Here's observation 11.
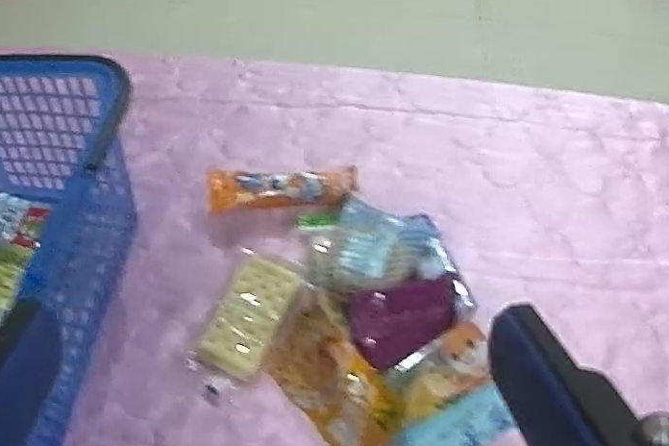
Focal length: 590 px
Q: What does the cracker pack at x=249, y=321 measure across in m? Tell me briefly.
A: The estimated width of the cracker pack at x=249, y=321 is 0.043 m.
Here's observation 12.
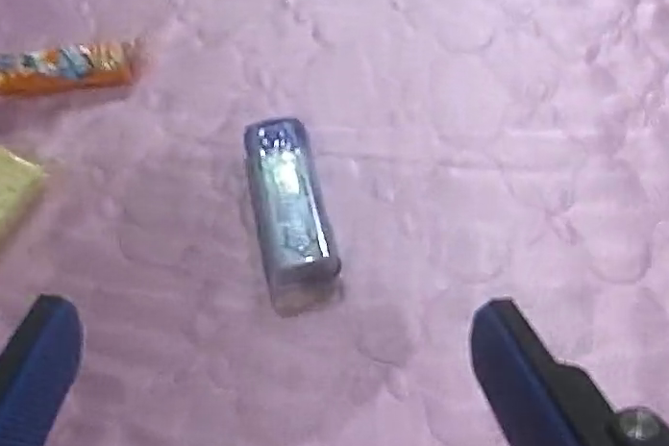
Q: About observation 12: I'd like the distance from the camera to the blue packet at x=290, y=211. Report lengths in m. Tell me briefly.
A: The blue packet at x=290, y=211 appears at a camera distance of 0.242 m.
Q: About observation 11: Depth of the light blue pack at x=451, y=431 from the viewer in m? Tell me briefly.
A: The z-distance from the camera to the light blue pack at x=451, y=431 is 0.281 m.
